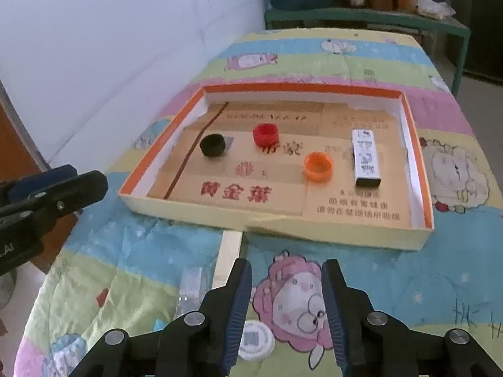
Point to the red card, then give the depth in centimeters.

There isn't a red card in this view.

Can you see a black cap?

Yes

